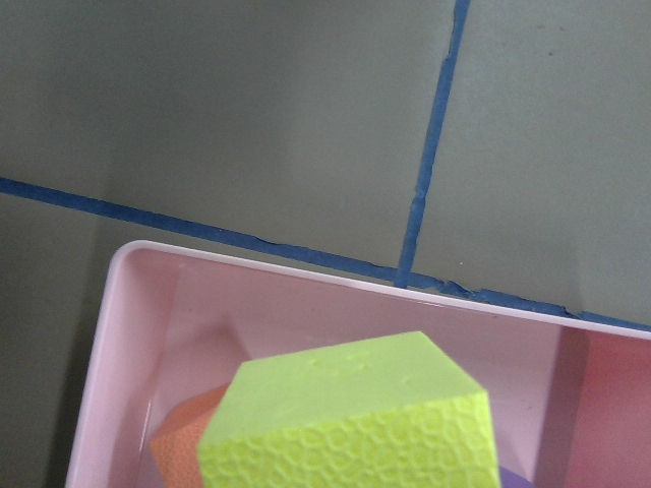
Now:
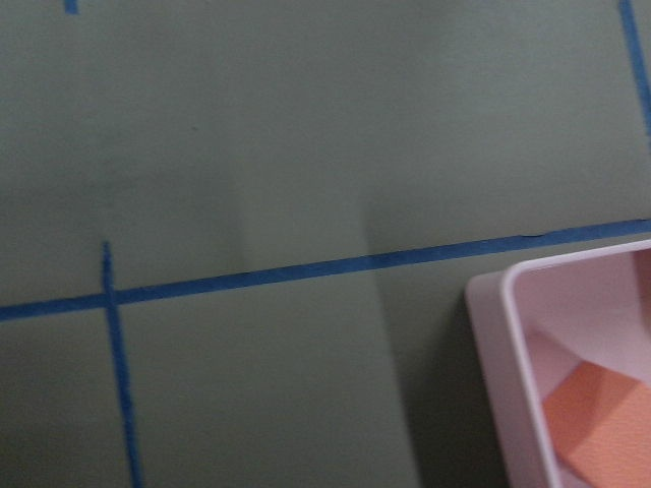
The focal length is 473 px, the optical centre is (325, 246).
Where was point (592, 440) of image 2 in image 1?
[190, 441]
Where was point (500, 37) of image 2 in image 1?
[313, 43]
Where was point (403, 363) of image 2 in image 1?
[91, 314]
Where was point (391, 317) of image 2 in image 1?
[97, 266]
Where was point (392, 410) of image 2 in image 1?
[62, 354]
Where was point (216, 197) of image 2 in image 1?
out of view
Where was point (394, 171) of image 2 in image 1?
[158, 128]
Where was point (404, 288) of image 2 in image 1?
[121, 243]
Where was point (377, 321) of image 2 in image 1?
[82, 266]
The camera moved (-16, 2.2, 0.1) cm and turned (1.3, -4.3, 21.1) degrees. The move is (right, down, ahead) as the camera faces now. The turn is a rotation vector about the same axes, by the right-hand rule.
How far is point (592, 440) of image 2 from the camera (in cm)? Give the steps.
Match in image 1: (190, 441)
Lens distortion: small
Corrected for the turn = (190, 441) rotated by (-1.3, 4.3, -21.1) degrees = (306, 480)
Disparity in x = 306 - 592 = -286 px
Pixels from centre = 306 - 325 = -19 px
Depth = (focal length · move right - pixels from centre · move ahead) / disparity = (473 · (-16) - (-19) · 0.1) / (-286) = (-7568 - (-1.9)) / (-286) = -7566.1 / (-286) = 26.5 cm
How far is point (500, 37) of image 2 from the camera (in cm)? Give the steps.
Match in image 1: (313, 43)
Lens distortion: small
Corrected for the turn = (313, 43) rotated by (-1.3, 4.3, -21.1) degrees = (278, 68)
Disparity in x = 278 - 500 = -222 px
Pixels from centre = 278 - 325 = -47 px
Depth = (focal length · move right - pixels from centre · move ahead) / disparity = (473 · (-16) - (-47) · 0.1) / (-222) = (-7568 - (-4.7)) / (-222) = -7563.3 / (-222) = 34.1 cm
